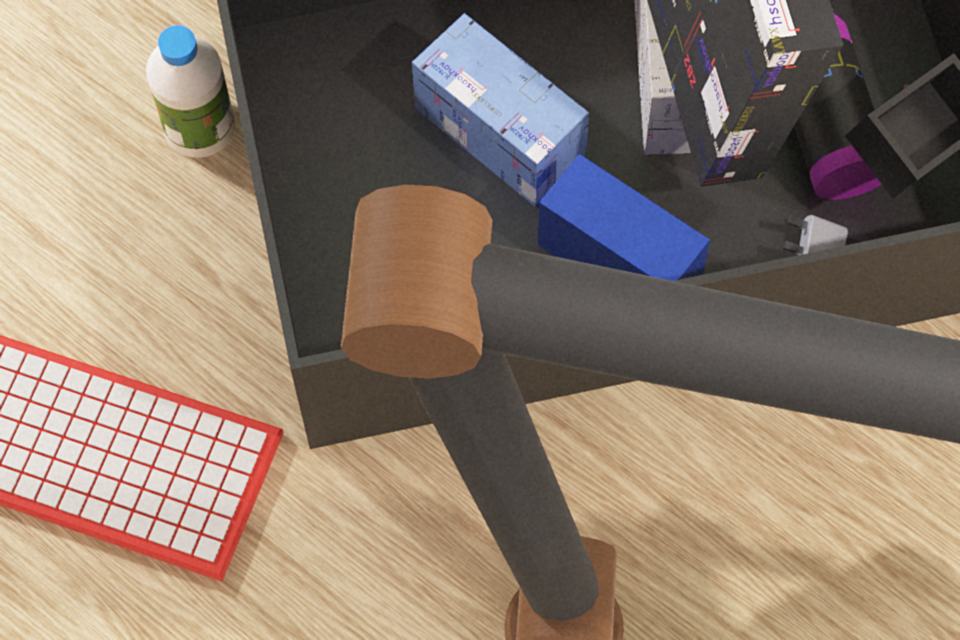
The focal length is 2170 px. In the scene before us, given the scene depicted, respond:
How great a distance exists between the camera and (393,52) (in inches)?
73.47

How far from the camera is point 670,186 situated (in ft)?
5.95

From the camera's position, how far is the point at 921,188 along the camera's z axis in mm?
1810

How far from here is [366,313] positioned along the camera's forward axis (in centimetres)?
103.9

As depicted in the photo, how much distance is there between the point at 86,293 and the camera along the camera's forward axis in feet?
5.85

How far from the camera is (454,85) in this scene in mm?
1763

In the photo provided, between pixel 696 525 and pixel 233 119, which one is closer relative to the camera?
pixel 696 525

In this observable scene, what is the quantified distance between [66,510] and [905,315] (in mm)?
682

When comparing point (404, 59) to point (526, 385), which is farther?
point (404, 59)

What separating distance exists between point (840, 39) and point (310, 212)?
495mm

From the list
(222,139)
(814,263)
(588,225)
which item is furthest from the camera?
(222,139)

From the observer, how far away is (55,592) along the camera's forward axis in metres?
1.68

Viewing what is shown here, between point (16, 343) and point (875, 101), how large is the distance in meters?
0.74

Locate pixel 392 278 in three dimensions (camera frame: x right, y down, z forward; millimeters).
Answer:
(-42, -20, 1040)

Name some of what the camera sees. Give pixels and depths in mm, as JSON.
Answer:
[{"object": "box", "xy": [499, 108], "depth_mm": 1754}, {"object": "block", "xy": [616, 227], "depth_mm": 1709}]

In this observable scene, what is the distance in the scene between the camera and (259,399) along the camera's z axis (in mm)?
1744

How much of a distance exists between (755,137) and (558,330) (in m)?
0.61

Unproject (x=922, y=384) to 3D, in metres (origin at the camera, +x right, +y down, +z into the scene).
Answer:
(0.223, 0.032, 1.095)
